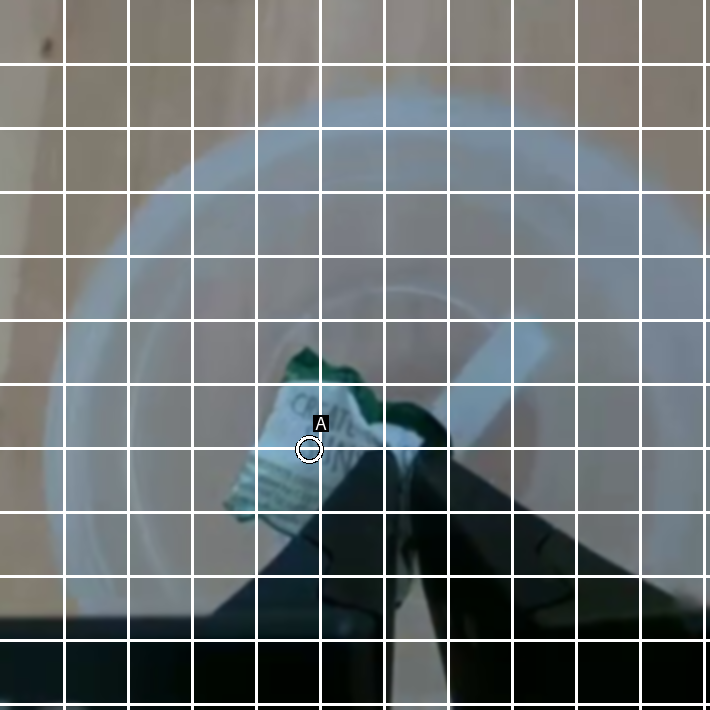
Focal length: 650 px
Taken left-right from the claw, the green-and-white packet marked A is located 1.5 cm to the left.
